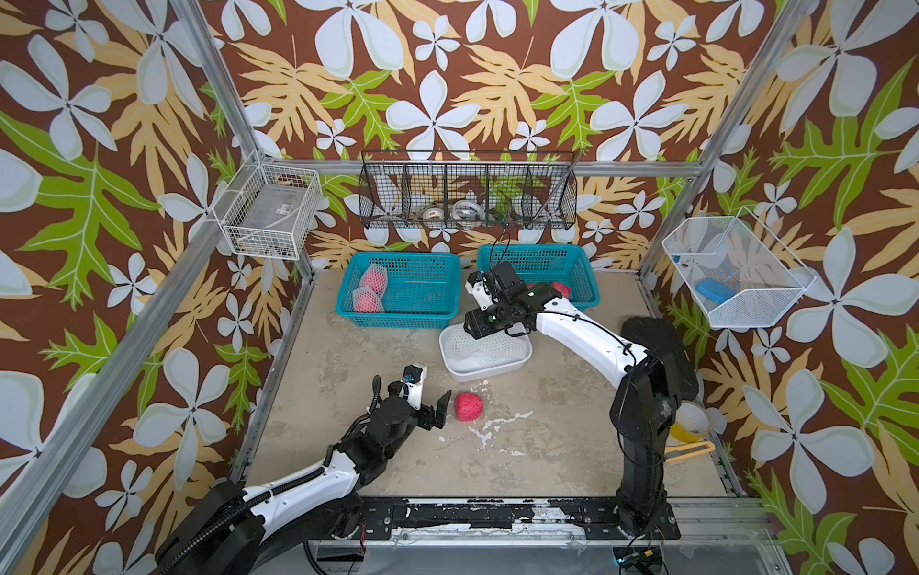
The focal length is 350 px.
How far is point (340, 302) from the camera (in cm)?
101.3
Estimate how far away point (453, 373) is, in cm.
91.4
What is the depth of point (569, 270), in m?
1.198
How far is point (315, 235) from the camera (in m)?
1.153
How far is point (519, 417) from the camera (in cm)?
90.4
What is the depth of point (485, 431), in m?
0.881
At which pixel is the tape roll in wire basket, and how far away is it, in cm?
(430, 214), 97.9 cm
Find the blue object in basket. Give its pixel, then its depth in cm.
(713, 290), 80.2 cm
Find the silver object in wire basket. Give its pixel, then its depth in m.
(468, 211), 0.989 m
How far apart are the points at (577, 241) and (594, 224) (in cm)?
8.1
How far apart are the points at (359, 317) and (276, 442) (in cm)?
37.6
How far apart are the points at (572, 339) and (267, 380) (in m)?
0.882
